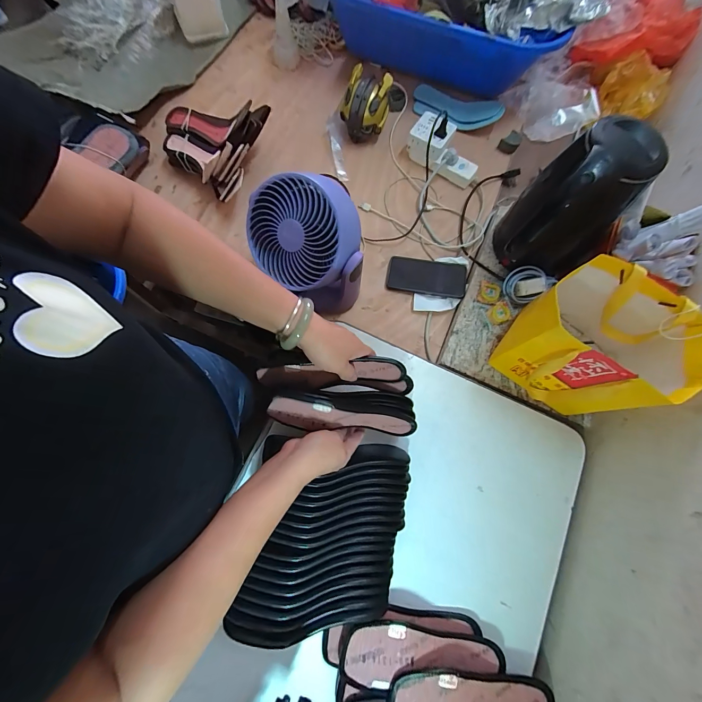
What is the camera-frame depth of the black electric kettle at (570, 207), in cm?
52.5
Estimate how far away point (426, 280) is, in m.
0.66
